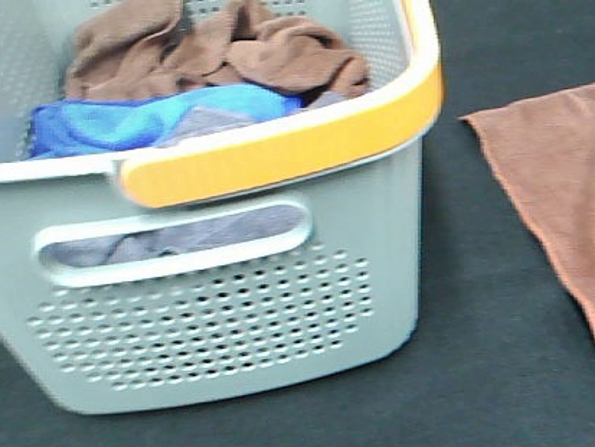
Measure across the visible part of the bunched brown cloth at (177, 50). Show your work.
True span ≈ 21.5 cm
Edges: (75, 50), (352, 50)
Span in the image = 352 − 75 = 277 px
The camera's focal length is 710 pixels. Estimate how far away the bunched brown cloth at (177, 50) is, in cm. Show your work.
Depth = focal length × true span ÷ span in the image = 710 × 21.5 ÷ 277 = 55.1 cm
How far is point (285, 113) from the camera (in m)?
0.53
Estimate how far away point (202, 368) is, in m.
0.40
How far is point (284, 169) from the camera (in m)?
0.29
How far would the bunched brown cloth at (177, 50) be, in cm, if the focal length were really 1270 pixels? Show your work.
Depth = focal length × true span ÷ span in the image = 1270 × 21.5 ÷ 277 = 98.6 cm
